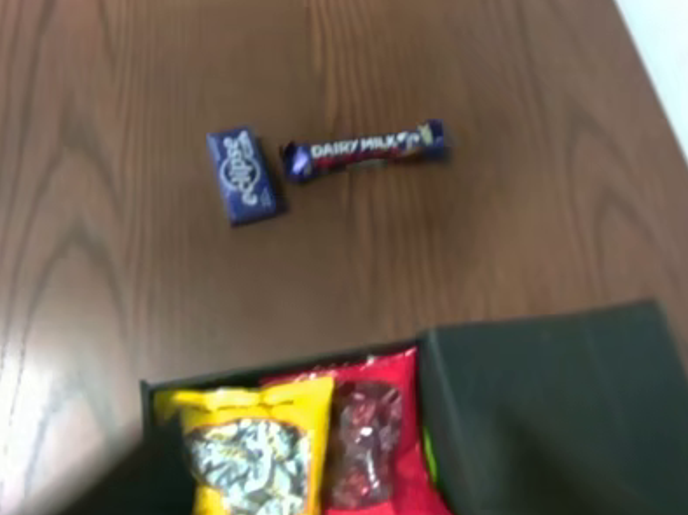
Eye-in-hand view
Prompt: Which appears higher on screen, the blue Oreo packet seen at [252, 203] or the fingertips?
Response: the blue Oreo packet seen at [252, 203]

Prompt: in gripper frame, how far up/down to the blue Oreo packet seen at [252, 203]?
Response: 3.6 in down

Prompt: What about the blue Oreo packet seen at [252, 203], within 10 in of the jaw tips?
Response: no

